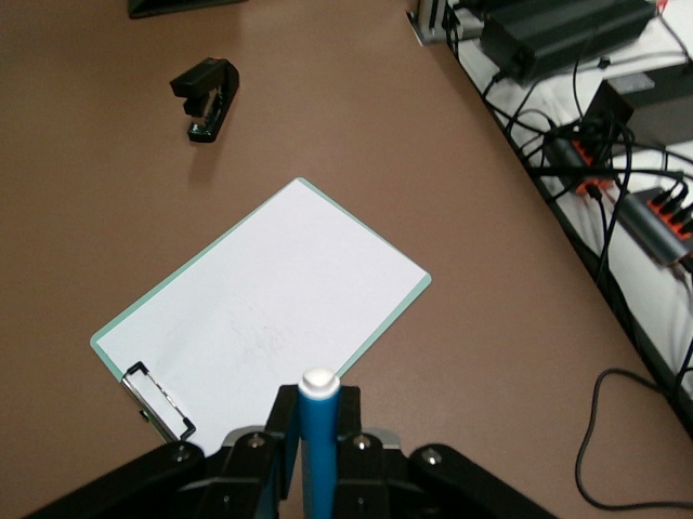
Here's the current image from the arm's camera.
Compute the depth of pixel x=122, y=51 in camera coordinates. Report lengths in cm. About 69.7 cm
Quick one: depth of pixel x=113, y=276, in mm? About 482 mm
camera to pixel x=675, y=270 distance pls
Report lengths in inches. About 19.2 in
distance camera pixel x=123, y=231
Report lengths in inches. About 20.2 in
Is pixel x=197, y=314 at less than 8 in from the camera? No
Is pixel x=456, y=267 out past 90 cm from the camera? No
